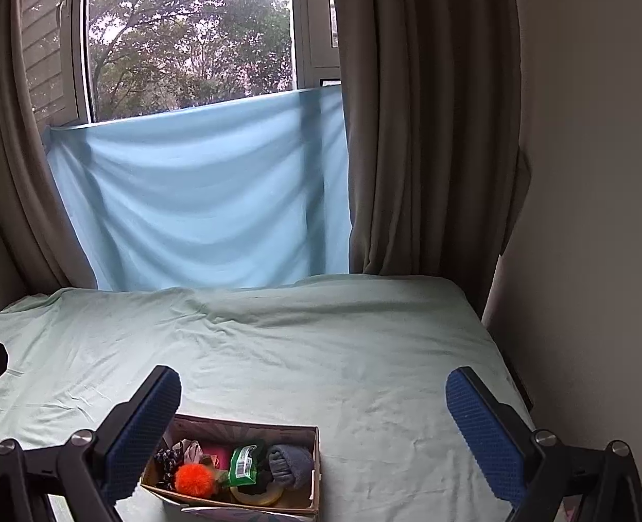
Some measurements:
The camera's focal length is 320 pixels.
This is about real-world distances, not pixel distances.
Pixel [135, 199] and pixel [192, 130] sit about 364 millimeters from each other.
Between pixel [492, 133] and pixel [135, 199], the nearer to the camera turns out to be pixel [492, 133].
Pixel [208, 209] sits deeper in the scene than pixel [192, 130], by 147 millimeters.
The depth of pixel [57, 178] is 981 millimeters.
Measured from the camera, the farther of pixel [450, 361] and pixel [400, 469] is pixel [450, 361].
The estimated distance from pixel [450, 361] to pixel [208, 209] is 960 millimeters.
